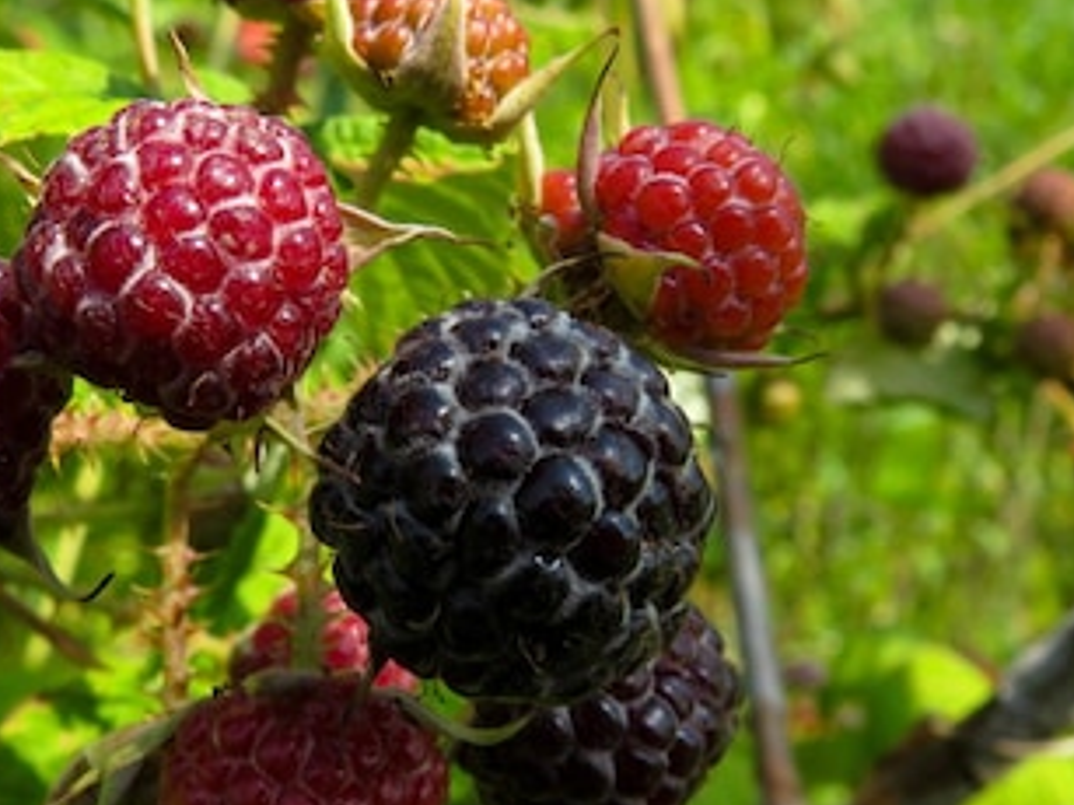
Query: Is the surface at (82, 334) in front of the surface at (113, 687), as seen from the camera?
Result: Yes.
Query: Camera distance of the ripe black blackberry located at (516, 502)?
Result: Maybe 90 millimetres.
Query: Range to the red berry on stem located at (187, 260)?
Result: I'd estimate 83 millimetres.
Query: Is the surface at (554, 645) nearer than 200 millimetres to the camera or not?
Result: Yes.
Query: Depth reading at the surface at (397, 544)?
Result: Somewhere near 88 millimetres.
